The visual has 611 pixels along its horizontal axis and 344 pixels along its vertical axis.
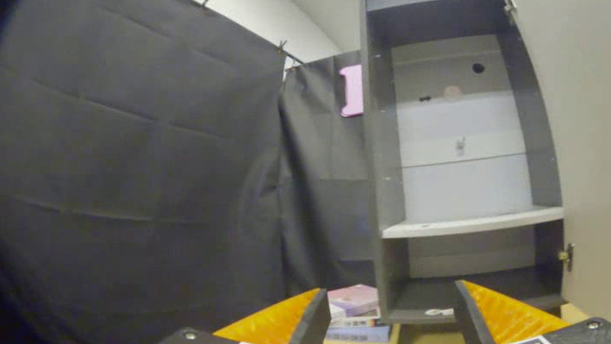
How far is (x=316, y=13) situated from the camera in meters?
2.76

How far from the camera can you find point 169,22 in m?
0.99

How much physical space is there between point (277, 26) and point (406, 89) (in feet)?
6.33

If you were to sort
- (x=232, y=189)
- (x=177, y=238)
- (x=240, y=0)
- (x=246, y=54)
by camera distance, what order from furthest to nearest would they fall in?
1. (x=240, y=0)
2. (x=246, y=54)
3. (x=232, y=189)
4. (x=177, y=238)

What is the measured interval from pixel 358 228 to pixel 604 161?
0.98 meters

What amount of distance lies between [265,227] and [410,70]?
0.95 meters

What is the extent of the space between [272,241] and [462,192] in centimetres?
86.1

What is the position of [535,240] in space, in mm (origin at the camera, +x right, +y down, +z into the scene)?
(608, 243, 544)

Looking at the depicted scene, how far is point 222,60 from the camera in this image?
123.6cm

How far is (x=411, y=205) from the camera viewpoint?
2.451 ft

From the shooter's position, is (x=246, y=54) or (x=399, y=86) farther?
(x=246, y=54)

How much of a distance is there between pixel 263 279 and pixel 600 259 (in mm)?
1191

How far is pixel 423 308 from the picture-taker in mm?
500

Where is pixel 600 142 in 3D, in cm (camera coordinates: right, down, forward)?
(38.7, -3.1, 20.7)

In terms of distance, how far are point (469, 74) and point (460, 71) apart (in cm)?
3.0

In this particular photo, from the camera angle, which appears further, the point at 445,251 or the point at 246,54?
the point at 246,54

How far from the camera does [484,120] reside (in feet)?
2.12

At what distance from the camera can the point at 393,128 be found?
2.278 feet

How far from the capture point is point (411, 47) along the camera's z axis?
0.77 metres

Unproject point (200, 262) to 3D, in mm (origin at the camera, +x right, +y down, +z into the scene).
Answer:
(-437, 406, 996)

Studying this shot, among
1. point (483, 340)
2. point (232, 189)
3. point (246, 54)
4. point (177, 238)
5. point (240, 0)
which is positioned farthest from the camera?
point (240, 0)

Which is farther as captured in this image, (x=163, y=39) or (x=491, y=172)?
(x=163, y=39)

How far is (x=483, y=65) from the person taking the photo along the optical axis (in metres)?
0.65
